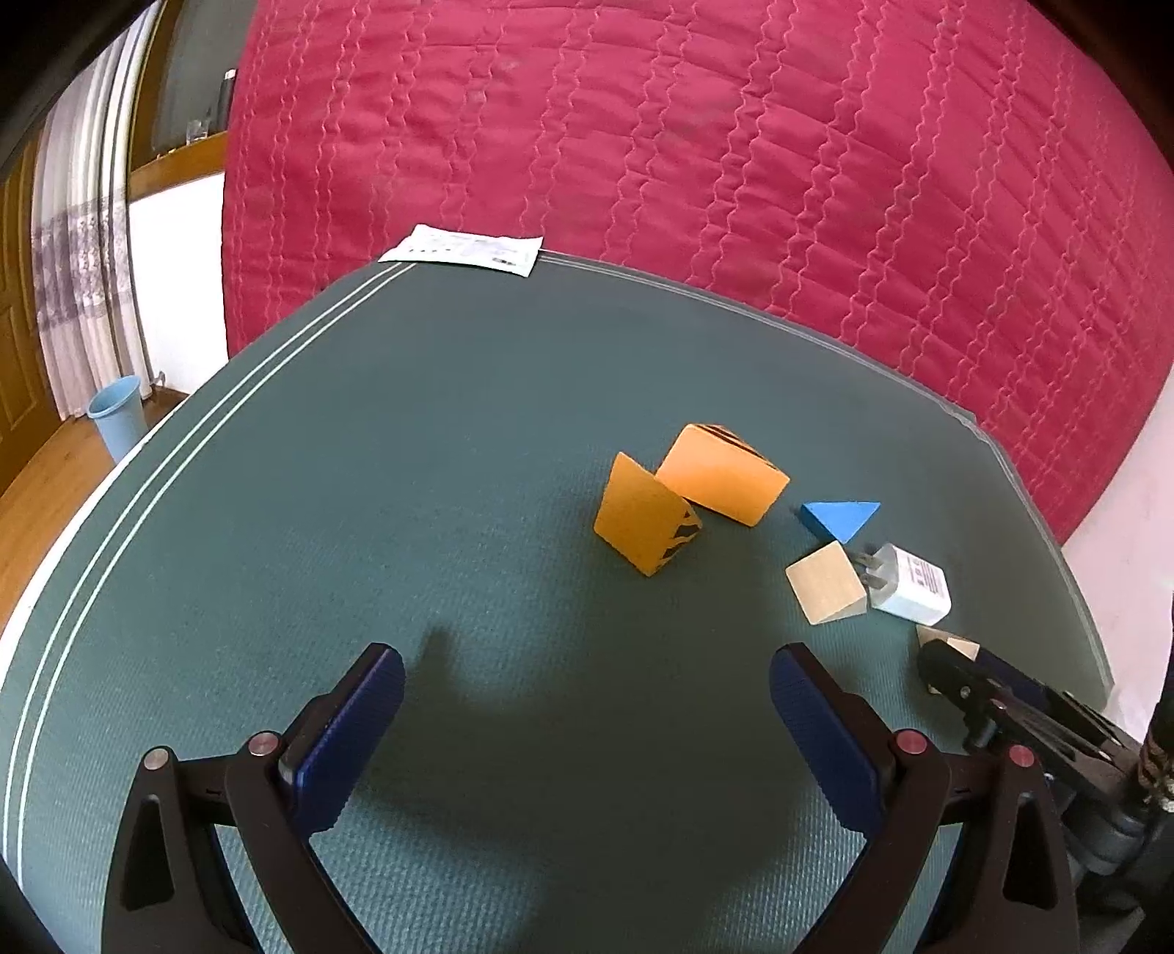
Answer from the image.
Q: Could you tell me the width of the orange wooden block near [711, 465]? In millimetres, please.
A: It measures about 33 millimetres.
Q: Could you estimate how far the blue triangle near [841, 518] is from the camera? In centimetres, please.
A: Maybe 18.2 centimetres.
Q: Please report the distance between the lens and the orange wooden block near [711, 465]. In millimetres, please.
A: It's roughly 183 millimetres from the lens.
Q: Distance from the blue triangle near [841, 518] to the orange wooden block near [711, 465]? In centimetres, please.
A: About 6.7 centimetres.
